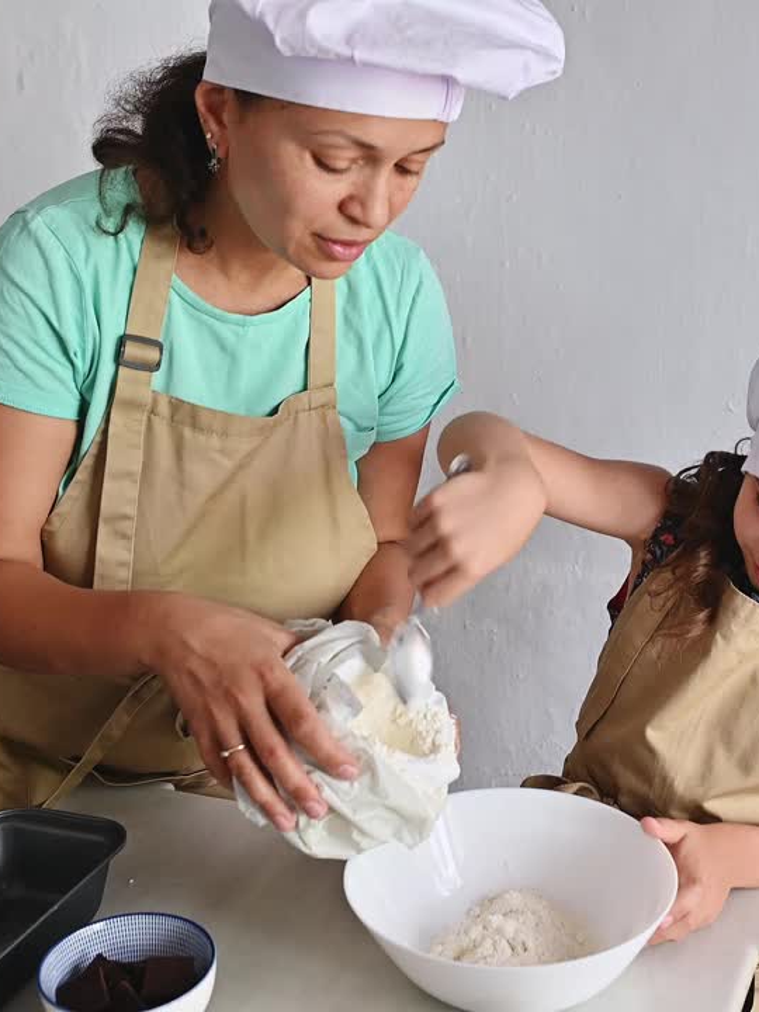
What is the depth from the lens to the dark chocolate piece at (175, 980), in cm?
97.3
